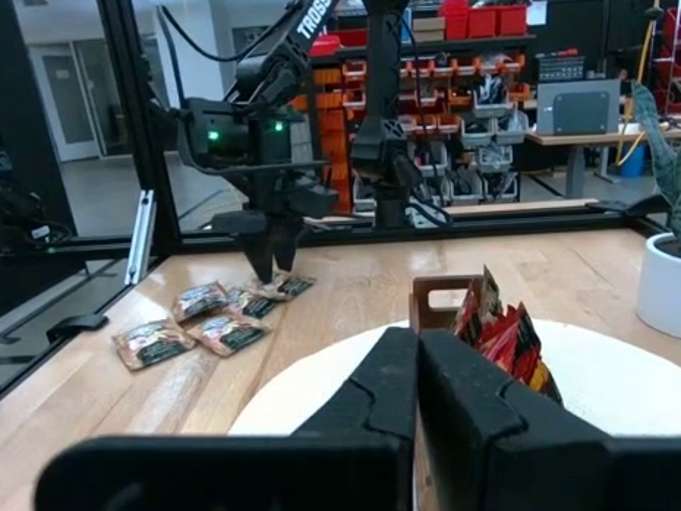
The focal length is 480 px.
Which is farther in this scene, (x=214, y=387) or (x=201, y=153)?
(x=201, y=153)

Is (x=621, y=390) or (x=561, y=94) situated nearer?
(x=621, y=390)

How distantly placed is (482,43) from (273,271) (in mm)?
2303

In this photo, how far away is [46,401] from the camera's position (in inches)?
17.01

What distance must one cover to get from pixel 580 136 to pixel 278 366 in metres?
2.113

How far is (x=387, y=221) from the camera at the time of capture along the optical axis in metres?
0.738

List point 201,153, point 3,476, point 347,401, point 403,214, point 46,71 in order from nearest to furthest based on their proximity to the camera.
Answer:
1. point 347,401
2. point 3,476
3. point 201,153
4. point 403,214
5. point 46,71

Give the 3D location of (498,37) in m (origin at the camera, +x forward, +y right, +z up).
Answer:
(2.474, 0.839, 1.157)

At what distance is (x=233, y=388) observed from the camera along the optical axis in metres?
0.422

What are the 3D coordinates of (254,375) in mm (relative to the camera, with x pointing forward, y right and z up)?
(438, -78, -109)

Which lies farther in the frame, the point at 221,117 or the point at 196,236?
the point at 196,236

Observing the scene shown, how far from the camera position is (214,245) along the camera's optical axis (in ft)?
2.544

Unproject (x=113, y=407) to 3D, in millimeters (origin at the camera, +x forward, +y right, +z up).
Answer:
(414, -193, -130)

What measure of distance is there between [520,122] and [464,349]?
2.754 m

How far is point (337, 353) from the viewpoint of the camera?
0.447 m

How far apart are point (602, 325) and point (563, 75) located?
2.386 m

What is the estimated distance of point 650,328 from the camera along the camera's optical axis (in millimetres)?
436

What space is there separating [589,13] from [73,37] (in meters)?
4.026

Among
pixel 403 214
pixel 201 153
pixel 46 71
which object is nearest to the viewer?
pixel 201 153

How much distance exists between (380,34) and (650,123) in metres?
0.368

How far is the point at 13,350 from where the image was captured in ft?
8.693

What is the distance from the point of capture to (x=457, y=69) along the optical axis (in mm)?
2523

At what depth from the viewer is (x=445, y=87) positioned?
102.19 inches
